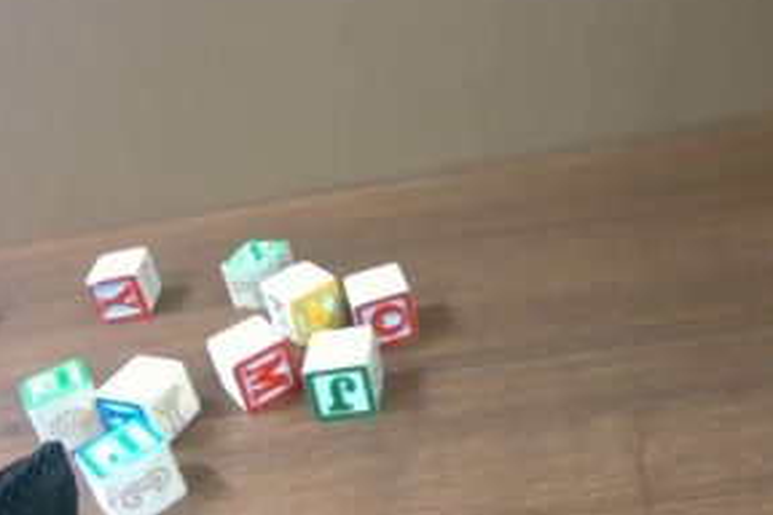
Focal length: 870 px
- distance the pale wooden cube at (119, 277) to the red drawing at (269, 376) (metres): 0.148
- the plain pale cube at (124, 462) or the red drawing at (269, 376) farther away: red drawing
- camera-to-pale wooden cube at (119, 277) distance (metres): 0.508
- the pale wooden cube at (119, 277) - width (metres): 0.037
